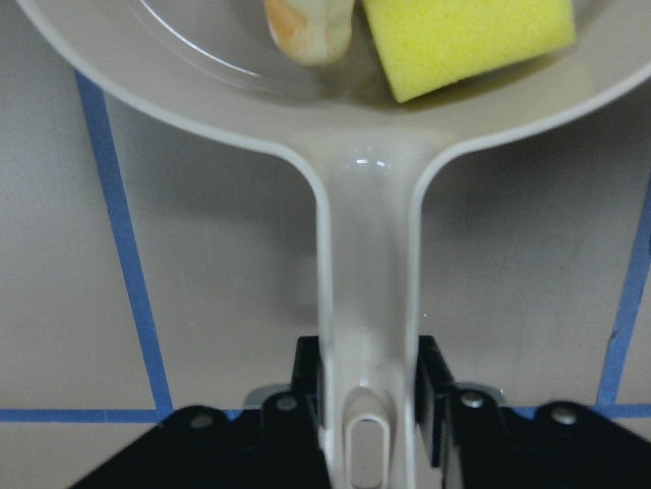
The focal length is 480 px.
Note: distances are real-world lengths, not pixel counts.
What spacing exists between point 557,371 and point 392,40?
18.5 cm

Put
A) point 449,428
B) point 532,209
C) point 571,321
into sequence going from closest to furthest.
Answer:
1. point 449,428
2. point 532,209
3. point 571,321

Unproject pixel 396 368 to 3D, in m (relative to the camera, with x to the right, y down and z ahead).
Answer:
(0.021, 0.041, 0.157)

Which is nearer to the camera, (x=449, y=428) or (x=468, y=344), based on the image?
(x=449, y=428)

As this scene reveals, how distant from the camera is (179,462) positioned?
0.300ft

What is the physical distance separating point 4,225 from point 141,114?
0.288 ft

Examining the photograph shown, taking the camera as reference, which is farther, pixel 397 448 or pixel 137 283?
pixel 137 283

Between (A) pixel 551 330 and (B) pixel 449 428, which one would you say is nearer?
(B) pixel 449 428

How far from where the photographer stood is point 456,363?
0.24m

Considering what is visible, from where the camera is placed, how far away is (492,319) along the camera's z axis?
232mm

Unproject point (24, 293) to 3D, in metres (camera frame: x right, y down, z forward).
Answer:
(-0.152, 0.025, 0.233)

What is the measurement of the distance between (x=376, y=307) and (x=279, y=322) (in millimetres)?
86

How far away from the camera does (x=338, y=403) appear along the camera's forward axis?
159 millimetres

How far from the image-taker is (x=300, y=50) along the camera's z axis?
0.16m

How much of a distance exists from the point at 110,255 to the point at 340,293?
0.12m

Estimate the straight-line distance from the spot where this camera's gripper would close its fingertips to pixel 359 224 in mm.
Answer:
45

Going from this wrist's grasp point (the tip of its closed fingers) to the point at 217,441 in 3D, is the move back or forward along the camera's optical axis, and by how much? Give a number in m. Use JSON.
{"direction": "back", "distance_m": 0.058}

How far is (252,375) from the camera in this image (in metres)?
0.25

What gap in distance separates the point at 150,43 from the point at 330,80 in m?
0.07

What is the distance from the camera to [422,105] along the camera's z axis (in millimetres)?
177

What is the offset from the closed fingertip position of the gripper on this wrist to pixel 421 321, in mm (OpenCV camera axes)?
(32, 0, 75)

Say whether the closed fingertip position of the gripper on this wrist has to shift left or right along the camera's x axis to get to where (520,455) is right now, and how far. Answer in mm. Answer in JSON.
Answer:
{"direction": "right", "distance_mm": 22}

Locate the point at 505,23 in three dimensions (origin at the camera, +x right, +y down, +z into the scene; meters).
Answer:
(0.053, -0.068, 0.148)

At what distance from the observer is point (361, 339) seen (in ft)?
0.54

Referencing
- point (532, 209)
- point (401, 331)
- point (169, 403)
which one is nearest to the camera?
point (401, 331)

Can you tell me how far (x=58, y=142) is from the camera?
202 mm
